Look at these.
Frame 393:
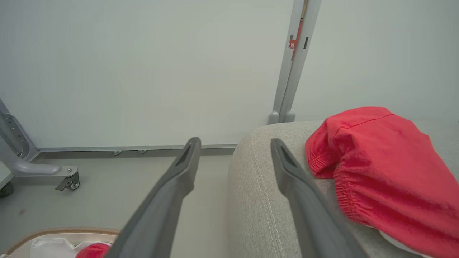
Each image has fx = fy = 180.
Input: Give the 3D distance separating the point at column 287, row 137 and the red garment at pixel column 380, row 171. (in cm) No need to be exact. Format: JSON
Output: {"value_cm": 18}
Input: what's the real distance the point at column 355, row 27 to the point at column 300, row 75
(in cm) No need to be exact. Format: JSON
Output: {"value_cm": 21}
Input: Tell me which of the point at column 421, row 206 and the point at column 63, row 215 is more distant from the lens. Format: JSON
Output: {"value": "point at column 63, row 215"}
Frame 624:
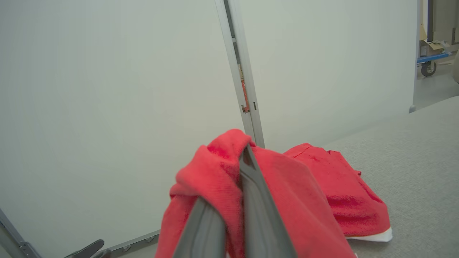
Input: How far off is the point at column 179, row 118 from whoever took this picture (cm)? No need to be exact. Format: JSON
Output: {"value_cm": 67}
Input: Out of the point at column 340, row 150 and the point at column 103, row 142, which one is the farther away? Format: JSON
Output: {"value": "point at column 103, row 142"}
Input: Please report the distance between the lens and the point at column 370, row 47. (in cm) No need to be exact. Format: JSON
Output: {"value_cm": 77}
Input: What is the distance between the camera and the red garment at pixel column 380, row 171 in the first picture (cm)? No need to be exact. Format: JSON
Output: {"value_cm": 17}
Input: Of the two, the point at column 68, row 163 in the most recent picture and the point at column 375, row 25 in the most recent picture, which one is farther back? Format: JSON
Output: {"value": "point at column 375, row 25 in the most recent picture"}
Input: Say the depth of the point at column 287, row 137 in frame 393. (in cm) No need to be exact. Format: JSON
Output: {"value_cm": 35}
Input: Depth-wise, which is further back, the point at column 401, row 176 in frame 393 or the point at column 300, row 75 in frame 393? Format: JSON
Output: {"value": "point at column 300, row 75 in frame 393"}
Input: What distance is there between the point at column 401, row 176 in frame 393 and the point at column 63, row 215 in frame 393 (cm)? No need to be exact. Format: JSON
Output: {"value_cm": 82}
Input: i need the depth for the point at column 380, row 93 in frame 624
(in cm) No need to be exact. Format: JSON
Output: {"value_cm": 84}
